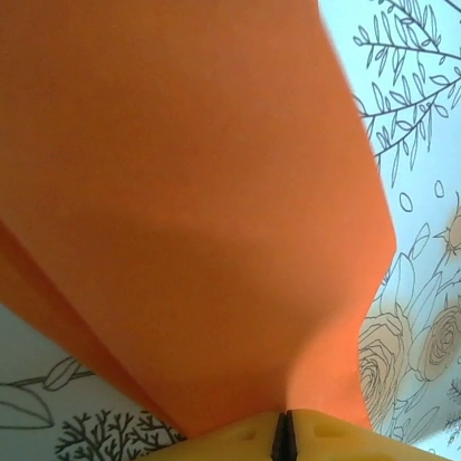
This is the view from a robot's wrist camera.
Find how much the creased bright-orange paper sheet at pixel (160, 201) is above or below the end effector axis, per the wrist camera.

Up: 54 millimetres

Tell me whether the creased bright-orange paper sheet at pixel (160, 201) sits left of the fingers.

Yes

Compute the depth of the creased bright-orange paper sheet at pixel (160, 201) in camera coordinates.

About 60 millimetres

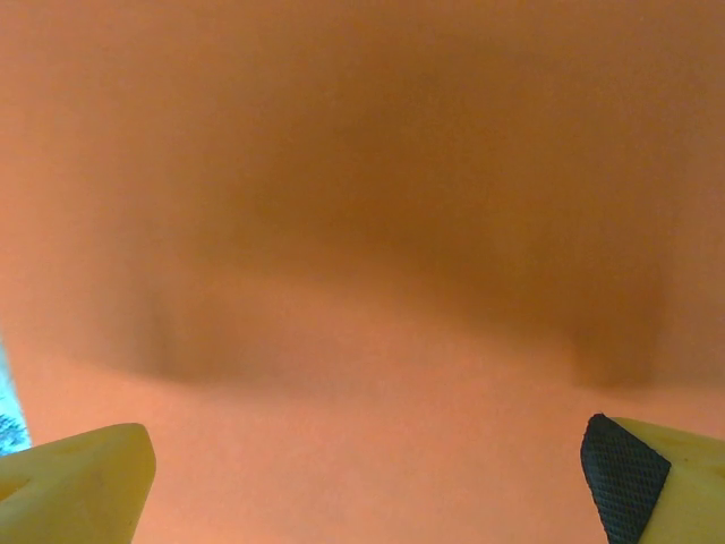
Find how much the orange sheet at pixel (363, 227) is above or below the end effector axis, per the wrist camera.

Up: 40 millimetres

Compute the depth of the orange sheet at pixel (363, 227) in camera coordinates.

About 97 millimetres

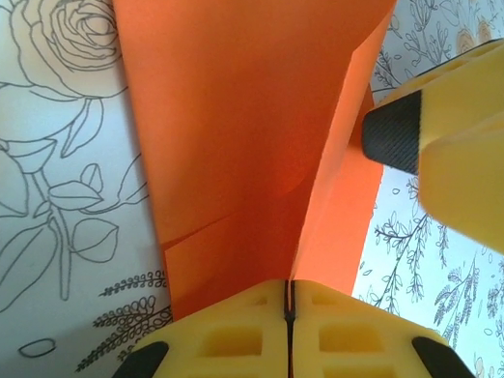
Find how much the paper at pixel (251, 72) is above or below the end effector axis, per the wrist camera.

Up: 49 millimetres

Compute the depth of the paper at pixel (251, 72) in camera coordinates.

About 100 millimetres

